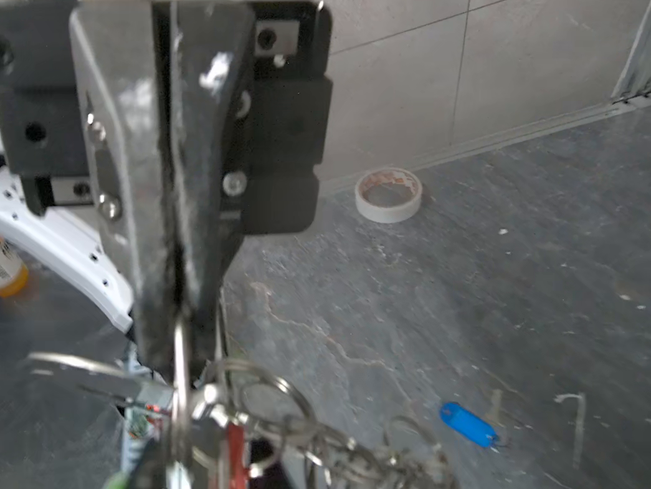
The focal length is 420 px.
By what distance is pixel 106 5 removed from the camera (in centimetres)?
8.8

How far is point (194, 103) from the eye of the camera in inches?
3.02

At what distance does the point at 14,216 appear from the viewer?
1.135 ft

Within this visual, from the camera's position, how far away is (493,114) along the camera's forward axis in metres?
0.810

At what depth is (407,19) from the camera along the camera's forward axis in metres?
0.645

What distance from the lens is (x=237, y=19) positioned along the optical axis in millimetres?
95

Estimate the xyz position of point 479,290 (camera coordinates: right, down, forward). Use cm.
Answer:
(17.1, 4.9, 57.3)

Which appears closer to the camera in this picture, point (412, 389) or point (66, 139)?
point (66, 139)

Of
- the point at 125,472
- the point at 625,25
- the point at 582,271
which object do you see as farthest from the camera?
the point at 625,25

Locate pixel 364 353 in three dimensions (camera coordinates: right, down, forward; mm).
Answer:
(37, 117, 524)

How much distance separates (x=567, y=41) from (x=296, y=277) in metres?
0.548

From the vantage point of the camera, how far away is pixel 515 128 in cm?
84.2

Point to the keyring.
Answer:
(379, 481)

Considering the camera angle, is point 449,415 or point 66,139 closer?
point 66,139

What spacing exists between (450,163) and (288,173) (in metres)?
0.625

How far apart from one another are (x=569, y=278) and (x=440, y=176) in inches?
8.30

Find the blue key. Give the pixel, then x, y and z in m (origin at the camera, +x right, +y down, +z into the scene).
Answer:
(467, 425), at (0.126, 0.161, 0.470)

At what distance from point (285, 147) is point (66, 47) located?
0.071 meters

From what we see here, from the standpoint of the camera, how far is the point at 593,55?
0.791 metres
